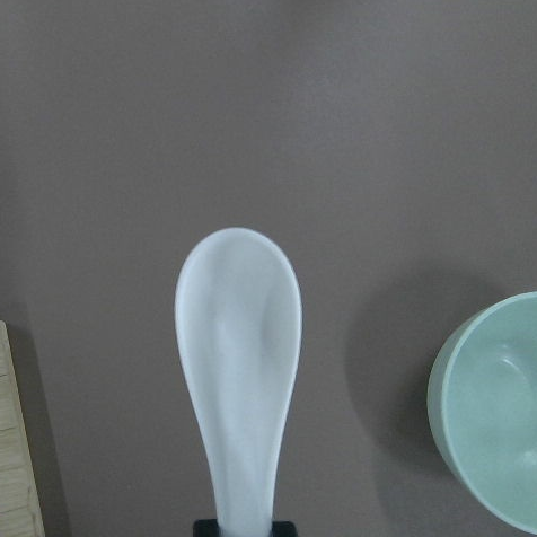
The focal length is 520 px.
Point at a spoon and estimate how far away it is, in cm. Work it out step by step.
Pixel: (236, 293)
Edges: (186, 382), (293, 382)
Apparent span = 293 - 186 = 107 px
True span: about 3.4 cm
Distance from the camera = focal length * true span / apparent span = 520 * 3.4 / 107 = 16.5 cm
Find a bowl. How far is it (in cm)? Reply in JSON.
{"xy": [499, 373], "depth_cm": 34.2}
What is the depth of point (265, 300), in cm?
18.1
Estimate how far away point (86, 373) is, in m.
0.33
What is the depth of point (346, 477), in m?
0.33
